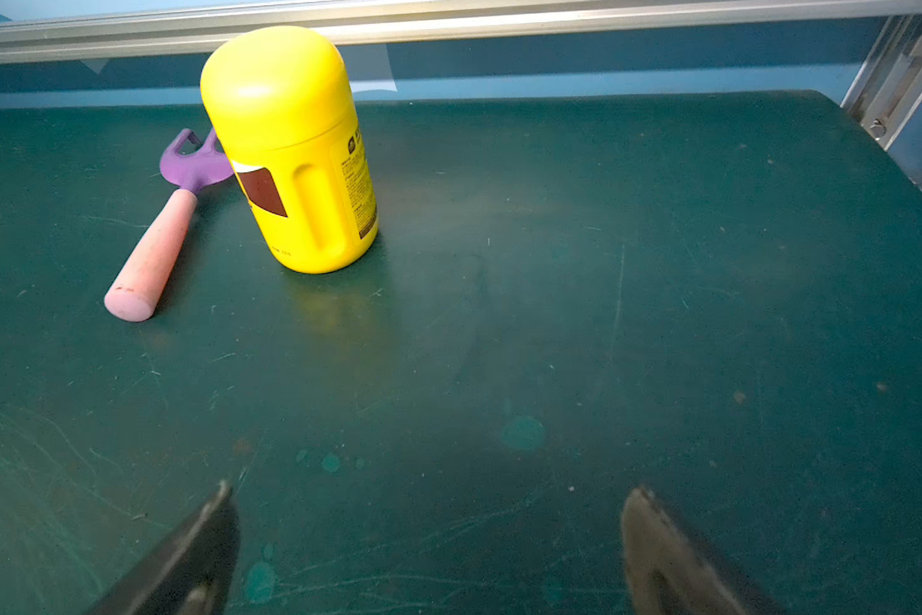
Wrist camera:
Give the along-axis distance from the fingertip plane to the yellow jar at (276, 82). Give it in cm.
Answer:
15.3
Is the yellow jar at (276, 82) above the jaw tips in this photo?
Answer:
yes
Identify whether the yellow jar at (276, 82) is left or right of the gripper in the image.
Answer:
left
